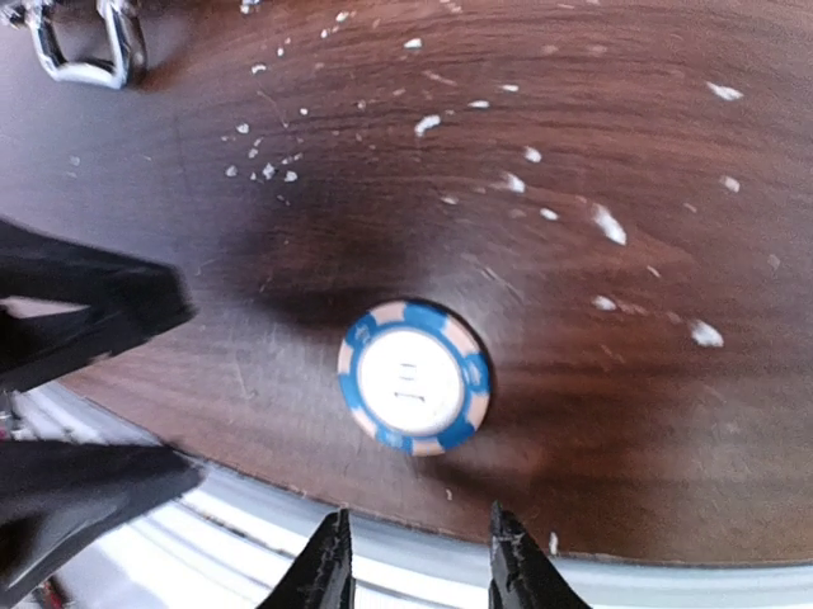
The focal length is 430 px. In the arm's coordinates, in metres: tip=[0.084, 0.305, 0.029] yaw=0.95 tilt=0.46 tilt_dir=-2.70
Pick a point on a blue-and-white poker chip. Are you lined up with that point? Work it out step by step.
Blue-and-white poker chip: pixel (413, 367)
Spot straight below the gripper: (448, 487)
Gap right in the image ≈ -0.009 m
Gap up in the image ≈ 0.035 m
Image right, in the arm's axes = (cos(yaw), sin(yaw)) = (cos(0.95), sin(0.95)) = (0.582, 0.813)
Image up, in the arm's axes = (-sin(yaw), cos(yaw)) = (-0.813, 0.582)
Move = gap right × image right + gap up × image up = -0.009 × (0.582, 0.813) + 0.035 × (-0.813, 0.582) = (-0.034, 0.013) m
New position = tip + move = (0.084, 0.305) + (-0.034, 0.013) = (0.050, 0.318) m
Length of the move = √((-0.034)² + 0.013²) = 0.036 m
Lined up (within 0.02 m)? 0.036 ≥ 0.02, so no
